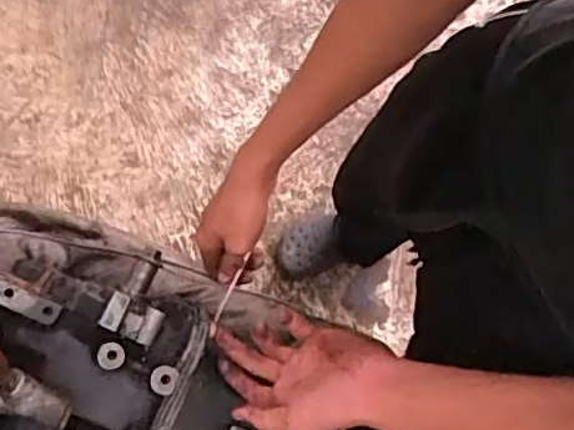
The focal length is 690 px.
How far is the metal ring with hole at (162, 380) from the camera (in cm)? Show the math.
Opposite edges: (164, 364), (164, 396)
True size ≈ 2.6 cm
Size in the image = 396 - 364 = 32 px
Distance = focal length * true size / size in the image = 690 * 2.6 / 32 = 56.1 cm
